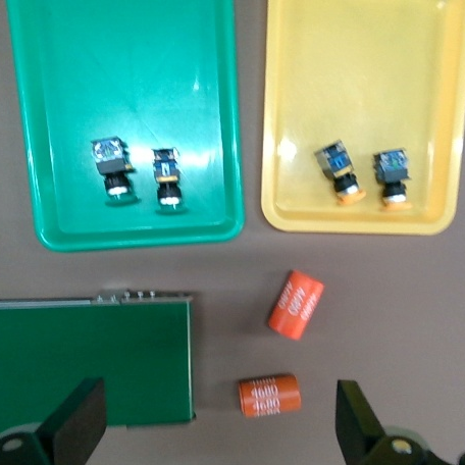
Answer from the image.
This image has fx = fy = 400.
How far is the green tray located at column 140, row 71 from my fingertips (inches)? No need to be exact.
17 inches

